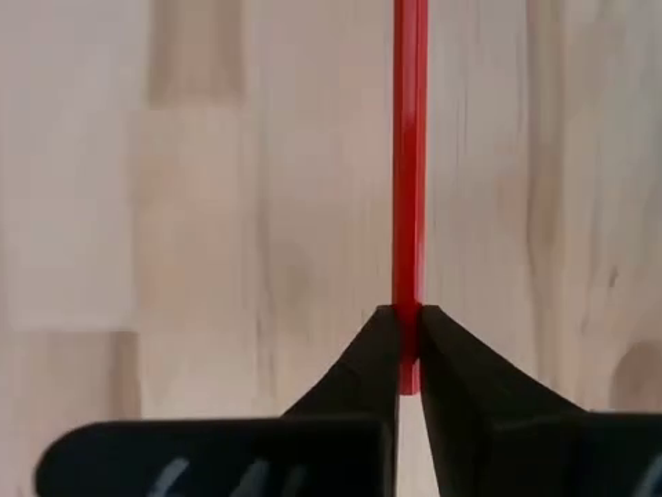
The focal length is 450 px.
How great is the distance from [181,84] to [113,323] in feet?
0.261

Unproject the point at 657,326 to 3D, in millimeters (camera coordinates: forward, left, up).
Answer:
(124, -97, -23)

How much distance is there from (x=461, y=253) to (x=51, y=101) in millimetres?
138

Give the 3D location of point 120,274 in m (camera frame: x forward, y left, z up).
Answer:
(0.150, 0.067, -0.008)

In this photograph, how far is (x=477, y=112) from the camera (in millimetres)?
129

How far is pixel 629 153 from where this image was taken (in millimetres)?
122

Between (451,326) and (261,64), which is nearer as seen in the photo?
(451,326)

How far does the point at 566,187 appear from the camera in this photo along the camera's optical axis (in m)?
0.126

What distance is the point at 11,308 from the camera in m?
0.157

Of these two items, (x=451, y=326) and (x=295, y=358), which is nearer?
(x=451, y=326)

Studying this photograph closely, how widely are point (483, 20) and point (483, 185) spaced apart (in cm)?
4.8

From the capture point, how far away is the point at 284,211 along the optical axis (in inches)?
5.51

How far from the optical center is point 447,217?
5.20 inches

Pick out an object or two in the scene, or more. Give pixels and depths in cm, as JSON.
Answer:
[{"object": "red pencil", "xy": [410, 152], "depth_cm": 10.3}]

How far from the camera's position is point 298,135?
13.8cm

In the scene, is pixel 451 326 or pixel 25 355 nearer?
pixel 451 326

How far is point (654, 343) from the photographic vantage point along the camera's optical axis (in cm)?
12.5
